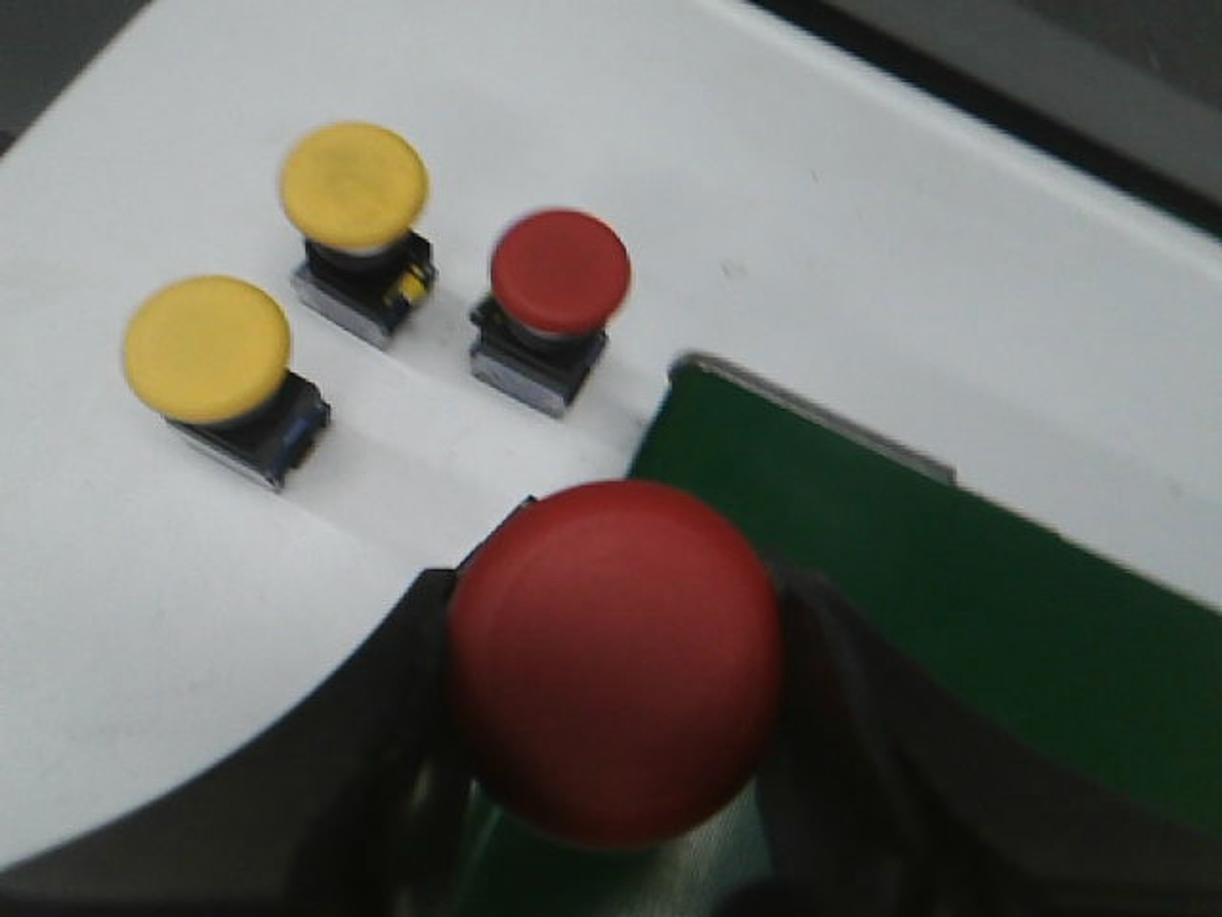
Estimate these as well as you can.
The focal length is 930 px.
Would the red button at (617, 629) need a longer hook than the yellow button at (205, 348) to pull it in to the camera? no
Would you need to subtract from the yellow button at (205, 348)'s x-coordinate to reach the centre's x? no
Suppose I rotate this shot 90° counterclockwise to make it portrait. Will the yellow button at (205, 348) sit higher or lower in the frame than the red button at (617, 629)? lower
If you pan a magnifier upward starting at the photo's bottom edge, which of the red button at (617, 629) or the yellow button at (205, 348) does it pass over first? the red button
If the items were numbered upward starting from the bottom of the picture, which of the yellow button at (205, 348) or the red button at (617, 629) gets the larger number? the yellow button
